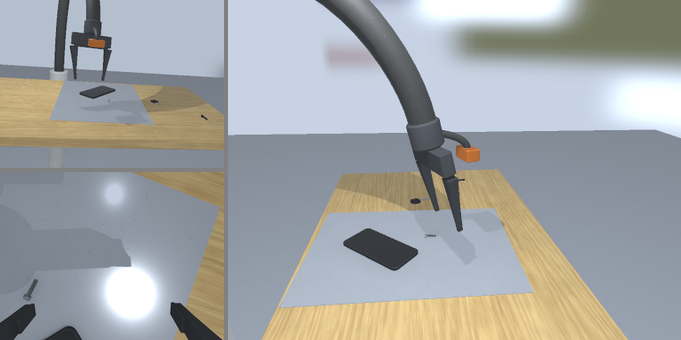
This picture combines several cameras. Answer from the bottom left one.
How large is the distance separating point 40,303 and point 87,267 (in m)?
0.074

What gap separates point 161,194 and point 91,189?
3.55 inches

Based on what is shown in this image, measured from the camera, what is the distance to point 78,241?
0.679 ft

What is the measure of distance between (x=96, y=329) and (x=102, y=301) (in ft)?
0.120

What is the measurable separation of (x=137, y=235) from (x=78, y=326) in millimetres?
135

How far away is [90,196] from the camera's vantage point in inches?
8.16

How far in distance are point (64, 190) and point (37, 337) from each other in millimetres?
184

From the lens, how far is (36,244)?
0.668 feet

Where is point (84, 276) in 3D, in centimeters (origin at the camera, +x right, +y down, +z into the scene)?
(-3.5, 2.6, 20.8)

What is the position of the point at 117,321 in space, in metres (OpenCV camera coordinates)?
(0.007, 0.083, 0.212)

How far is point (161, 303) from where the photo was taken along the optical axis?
21.5cm

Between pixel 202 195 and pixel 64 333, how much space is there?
9.75 inches

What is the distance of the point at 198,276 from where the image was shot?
0.219 meters

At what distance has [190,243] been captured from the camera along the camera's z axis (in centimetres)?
21.7

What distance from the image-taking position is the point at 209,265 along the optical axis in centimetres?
22.0

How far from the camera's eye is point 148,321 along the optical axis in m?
0.214

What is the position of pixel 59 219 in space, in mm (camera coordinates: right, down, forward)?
(-66, -45, 205)

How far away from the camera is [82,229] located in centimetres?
20.7
